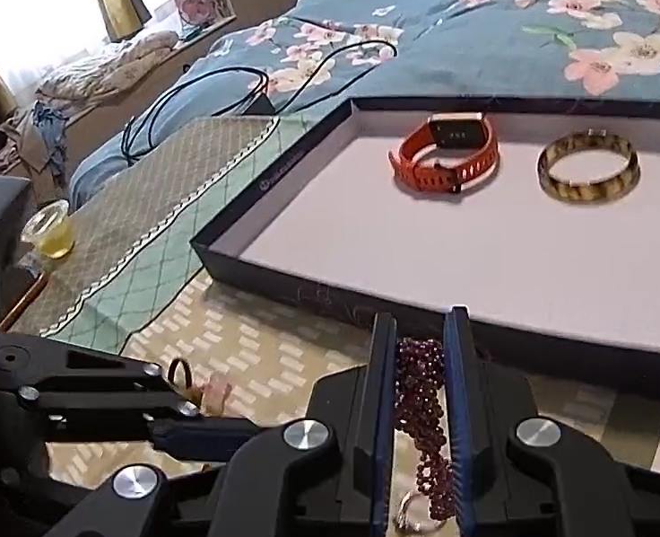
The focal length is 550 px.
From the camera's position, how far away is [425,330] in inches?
9.51

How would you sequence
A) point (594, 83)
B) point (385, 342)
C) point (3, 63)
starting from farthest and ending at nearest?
point (3, 63), point (594, 83), point (385, 342)

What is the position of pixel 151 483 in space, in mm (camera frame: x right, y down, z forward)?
(-27, 32, 74)

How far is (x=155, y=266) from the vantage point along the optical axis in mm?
404

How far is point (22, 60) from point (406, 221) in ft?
8.249

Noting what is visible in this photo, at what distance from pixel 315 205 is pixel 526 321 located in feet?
0.619

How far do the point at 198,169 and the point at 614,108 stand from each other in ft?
1.216

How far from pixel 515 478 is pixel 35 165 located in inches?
89.00

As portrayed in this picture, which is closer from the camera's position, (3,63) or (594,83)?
(594,83)

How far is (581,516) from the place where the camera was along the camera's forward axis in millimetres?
61

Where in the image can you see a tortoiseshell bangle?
(587, 169)

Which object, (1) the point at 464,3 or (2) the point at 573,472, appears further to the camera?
(1) the point at 464,3

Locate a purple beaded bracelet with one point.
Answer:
[423, 408]

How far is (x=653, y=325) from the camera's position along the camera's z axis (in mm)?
211

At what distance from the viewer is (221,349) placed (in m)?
0.310

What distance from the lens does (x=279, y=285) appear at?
301 millimetres

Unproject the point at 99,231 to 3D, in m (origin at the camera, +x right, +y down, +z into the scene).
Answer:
(-0.218, -0.029, 0.489)

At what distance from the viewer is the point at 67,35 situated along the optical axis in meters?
2.279

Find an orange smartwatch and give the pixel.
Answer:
[444,155]

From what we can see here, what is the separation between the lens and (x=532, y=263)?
0.269 metres
